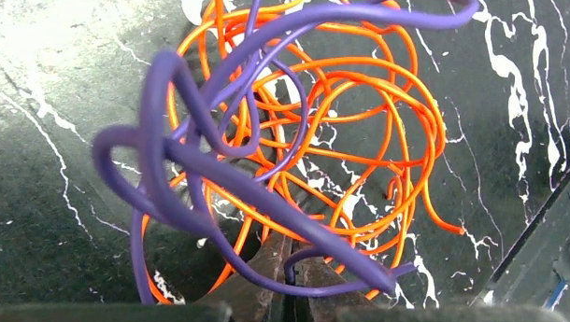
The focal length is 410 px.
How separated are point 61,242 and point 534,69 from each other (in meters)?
0.27

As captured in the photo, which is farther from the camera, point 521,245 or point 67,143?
point 521,245

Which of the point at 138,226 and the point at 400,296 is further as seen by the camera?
the point at 400,296

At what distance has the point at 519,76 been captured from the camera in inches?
9.55

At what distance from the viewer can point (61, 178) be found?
113 millimetres

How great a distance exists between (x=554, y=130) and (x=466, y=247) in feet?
0.39

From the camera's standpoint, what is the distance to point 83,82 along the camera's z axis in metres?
0.12

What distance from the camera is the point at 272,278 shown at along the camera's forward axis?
0.09 m

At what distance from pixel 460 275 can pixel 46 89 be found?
0.21 metres

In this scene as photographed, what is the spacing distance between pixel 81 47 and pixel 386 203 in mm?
134

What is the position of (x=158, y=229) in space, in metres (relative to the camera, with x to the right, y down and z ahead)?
(-0.040, 0.022, 0.128)

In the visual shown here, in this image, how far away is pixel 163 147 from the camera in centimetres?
5.5

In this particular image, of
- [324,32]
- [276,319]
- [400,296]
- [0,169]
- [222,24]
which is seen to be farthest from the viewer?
[400,296]

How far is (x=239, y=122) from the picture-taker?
4.98 inches

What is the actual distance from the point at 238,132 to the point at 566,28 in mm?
265

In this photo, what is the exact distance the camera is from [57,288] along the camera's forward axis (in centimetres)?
11.3

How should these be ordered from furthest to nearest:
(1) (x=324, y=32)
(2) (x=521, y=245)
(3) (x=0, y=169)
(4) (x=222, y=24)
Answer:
(2) (x=521, y=245)
(1) (x=324, y=32)
(4) (x=222, y=24)
(3) (x=0, y=169)

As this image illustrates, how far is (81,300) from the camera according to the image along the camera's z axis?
11.6 centimetres

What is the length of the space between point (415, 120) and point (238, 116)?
0.305 feet

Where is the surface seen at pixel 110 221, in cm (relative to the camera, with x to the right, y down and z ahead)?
(-5.2, 1.8, 12.1)

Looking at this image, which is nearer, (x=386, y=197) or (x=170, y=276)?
(x=170, y=276)

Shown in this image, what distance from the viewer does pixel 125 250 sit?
12.3 cm

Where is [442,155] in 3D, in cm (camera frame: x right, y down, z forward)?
(8.1, -0.3, 20.5)
